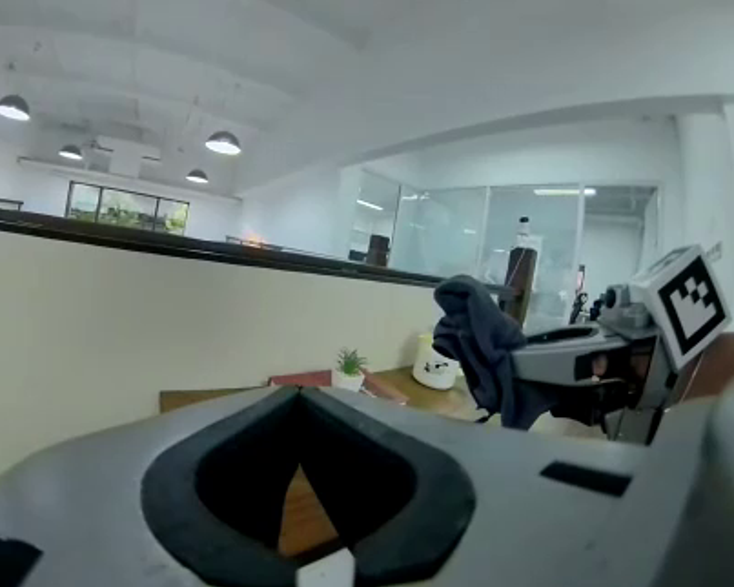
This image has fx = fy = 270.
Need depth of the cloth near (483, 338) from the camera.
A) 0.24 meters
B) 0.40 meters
A)
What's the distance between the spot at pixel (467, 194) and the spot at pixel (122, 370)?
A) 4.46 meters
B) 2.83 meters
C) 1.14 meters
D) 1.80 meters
A)
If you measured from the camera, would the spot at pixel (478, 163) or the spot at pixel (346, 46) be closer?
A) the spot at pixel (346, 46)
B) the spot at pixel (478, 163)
A)
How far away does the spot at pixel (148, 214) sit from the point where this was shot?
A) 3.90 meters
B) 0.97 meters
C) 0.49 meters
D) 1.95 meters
A)
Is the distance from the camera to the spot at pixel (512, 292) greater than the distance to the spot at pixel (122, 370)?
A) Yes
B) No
A)
